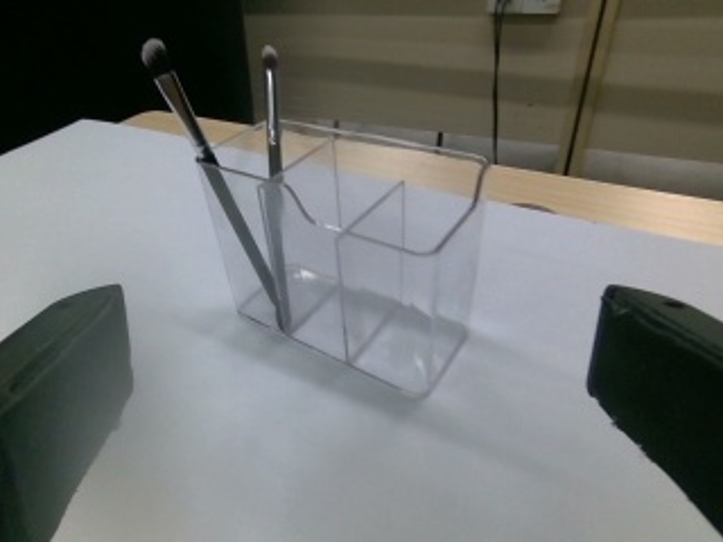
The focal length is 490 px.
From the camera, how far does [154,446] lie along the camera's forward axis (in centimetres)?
21.9

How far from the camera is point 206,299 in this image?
0.991ft

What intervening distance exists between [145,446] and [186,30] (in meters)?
1.146

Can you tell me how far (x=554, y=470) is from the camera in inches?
8.19

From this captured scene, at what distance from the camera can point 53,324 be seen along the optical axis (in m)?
0.070

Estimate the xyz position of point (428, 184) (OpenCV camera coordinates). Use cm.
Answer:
(3.1, -4.1, 23.5)

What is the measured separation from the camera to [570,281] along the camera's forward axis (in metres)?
0.303

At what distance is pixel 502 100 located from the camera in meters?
1.431

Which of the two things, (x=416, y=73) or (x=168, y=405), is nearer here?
(x=168, y=405)

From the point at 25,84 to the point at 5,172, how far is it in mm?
449

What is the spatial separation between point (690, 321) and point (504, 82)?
1.467 metres

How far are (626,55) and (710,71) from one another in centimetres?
17.6

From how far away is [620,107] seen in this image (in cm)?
132.0

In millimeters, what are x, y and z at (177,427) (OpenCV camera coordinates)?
(-88, 75, 227)

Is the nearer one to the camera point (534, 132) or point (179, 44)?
point (179, 44)

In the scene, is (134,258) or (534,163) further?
(534,163)

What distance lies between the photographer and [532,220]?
35.5 centimetres

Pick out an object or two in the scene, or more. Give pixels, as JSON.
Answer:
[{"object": "clear organizer", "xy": [369, 260]}]
